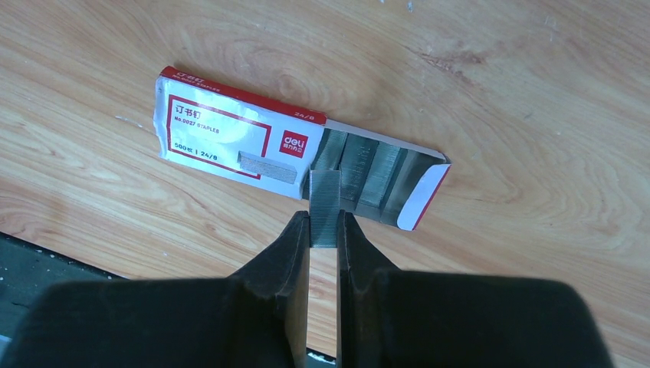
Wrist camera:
How far is the spot at pixel (321, 308) away from the spot at pixel (348, 186)?
Options: 0.181 m | 0.053 m | 0.098 m | 0.028 m
0.098 m
Guess how far the spot at pixel (113, 32) is from the lens.
Options: 0.132 m | 0.074 m
0.132 m
What's the depth to the spot at pixel (80, 103)?
Options: 0.252 m | 0.151 m | 0.090 m | 0.421 m
0.151 m
I'd like the distance from the camera to the spot at pixel (348, 186).
Options: 0.149 m | 0.230 m
0.149 m
